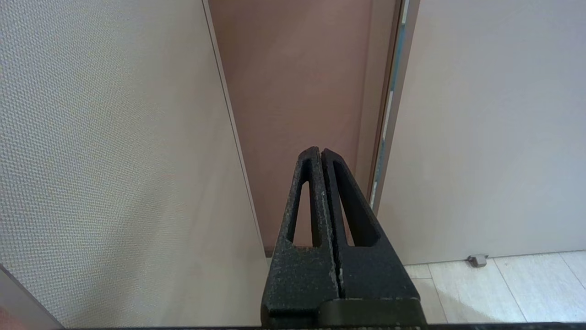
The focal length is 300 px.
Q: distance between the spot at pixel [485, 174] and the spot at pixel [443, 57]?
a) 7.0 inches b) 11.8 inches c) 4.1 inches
b
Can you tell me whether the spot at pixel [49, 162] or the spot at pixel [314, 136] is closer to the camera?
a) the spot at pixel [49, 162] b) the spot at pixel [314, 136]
a
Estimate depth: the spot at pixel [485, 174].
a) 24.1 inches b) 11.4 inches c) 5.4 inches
a
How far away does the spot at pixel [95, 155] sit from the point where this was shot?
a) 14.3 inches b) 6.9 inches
b
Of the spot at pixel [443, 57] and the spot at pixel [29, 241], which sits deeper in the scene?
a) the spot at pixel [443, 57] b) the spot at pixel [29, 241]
a
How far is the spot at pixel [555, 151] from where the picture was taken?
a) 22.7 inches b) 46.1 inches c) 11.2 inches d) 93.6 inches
a
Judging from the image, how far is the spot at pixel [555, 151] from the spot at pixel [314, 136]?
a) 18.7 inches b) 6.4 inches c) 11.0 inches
a
